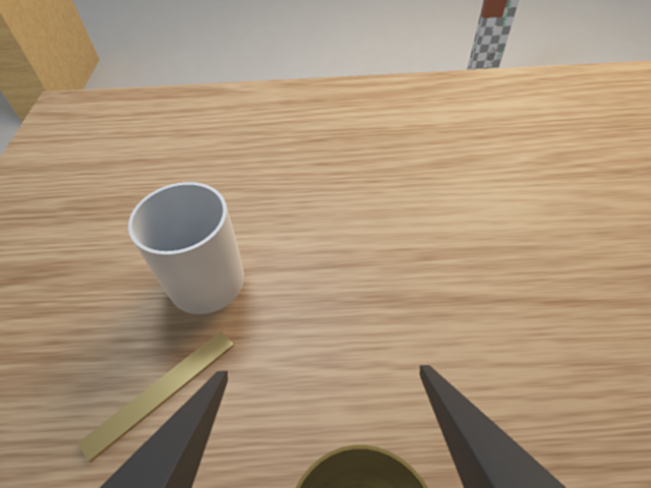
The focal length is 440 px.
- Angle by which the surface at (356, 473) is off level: 45 degrees
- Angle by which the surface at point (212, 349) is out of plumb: 90 degrees
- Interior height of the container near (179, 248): 10.9 centimetres
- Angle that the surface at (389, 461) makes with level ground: 72 degrees
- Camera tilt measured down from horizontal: 51 degrees
